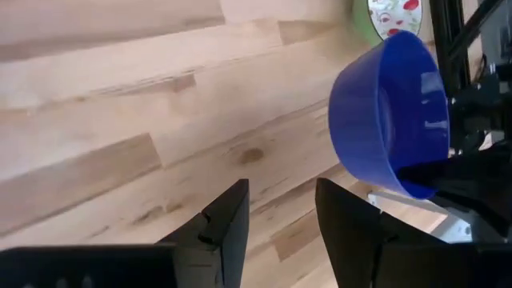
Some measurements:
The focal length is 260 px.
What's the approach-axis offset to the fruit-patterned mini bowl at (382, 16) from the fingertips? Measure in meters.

Approximately 0.361 m

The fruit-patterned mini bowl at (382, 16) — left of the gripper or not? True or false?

False

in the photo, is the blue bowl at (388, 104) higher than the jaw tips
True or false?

True

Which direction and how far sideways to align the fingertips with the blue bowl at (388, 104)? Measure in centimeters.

Right: 10.6 cm

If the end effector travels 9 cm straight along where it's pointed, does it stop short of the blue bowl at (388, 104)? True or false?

True

